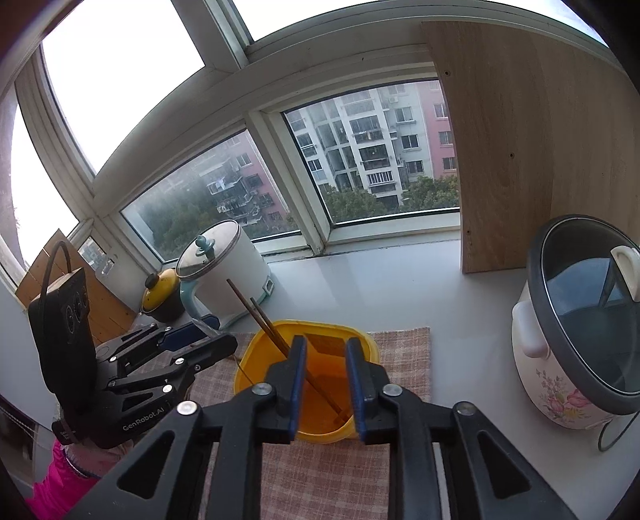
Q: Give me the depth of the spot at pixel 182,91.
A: 29.1 centimeters
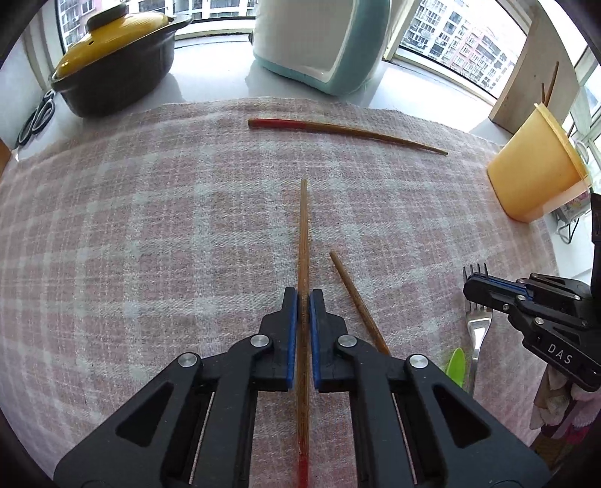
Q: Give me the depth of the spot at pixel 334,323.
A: 9.2 centimeters
